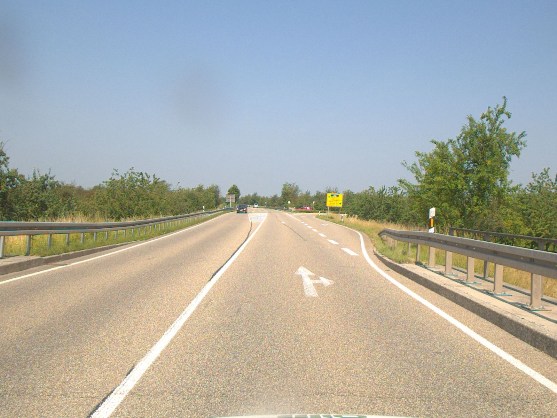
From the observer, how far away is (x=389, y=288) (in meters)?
10.3

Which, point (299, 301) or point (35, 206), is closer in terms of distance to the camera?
point (299, 301)

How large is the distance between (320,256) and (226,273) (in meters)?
5.39

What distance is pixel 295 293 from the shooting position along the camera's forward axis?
31.6 feet

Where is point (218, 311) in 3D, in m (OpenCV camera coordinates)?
(-0.83, 1.37, 7.92)

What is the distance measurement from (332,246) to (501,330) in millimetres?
14276

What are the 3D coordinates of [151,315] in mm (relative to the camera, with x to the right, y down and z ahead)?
(-1689, 1348, 7551)

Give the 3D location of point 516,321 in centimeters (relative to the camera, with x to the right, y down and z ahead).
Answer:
(297, 134, 696)

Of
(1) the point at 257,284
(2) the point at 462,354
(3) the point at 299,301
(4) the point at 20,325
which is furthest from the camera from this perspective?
(1) the point at 257,284

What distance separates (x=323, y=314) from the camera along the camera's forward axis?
7.85 meters

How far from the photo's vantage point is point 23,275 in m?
11.4

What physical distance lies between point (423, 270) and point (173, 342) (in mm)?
7165

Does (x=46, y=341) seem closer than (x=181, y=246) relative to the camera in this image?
Yes

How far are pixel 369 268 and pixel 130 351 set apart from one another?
8.74 metres

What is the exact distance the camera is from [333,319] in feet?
24.5

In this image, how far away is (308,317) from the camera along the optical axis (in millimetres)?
7622

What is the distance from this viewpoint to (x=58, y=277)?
36.9 ft

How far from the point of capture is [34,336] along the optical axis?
6380mm

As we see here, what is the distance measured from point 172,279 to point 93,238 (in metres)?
10.9

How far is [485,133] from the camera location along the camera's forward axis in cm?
2389

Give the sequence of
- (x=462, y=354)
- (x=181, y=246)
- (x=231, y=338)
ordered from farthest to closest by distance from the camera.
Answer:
(x=181, y=246) → (x=231, y=338) → (x=462, y=354)

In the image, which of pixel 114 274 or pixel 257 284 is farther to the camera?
pixel 114 274

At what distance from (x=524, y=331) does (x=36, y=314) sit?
6206 mm
